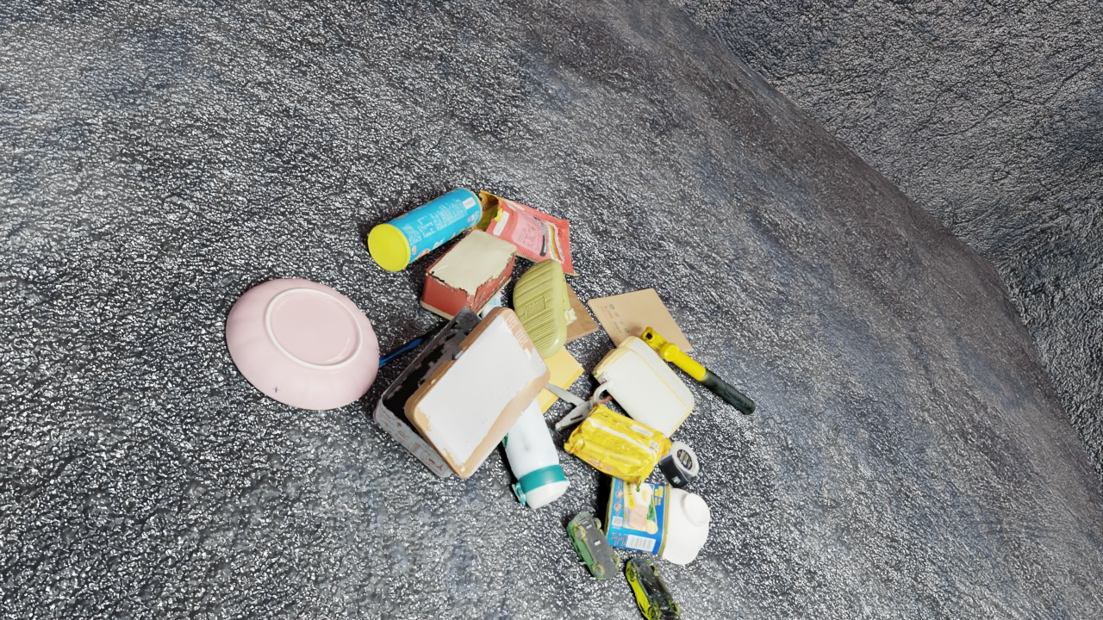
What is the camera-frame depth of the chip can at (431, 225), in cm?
121.6
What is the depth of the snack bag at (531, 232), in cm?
138.1
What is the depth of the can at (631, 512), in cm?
110.6
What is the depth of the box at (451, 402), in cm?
95.6
